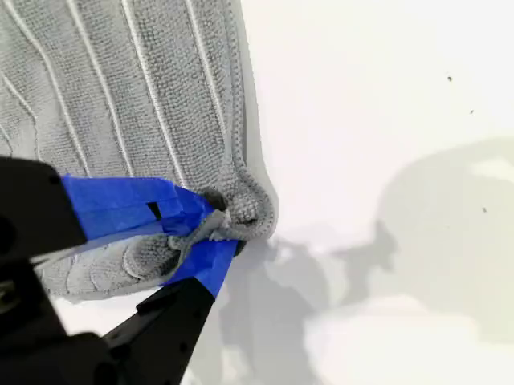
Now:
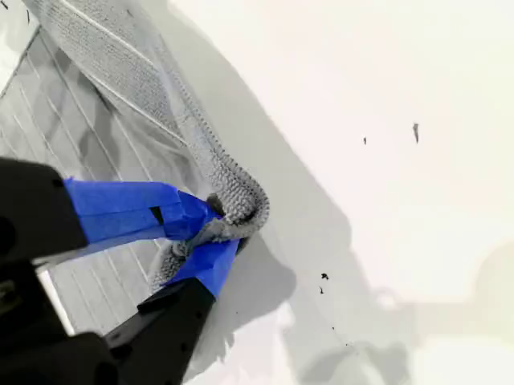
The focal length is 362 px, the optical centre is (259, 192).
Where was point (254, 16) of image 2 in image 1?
out of view
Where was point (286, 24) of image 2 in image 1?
out of view
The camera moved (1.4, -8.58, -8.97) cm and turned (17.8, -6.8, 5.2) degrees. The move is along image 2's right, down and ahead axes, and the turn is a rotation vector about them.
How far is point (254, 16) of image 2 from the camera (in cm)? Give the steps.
Match in image 1: out of view, so can't triangulate
Depth ≈ 18.5 cm
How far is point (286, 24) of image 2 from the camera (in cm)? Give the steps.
Match in image 1: out of view, so can't triangulate
Depth ≈ 17.6 cm
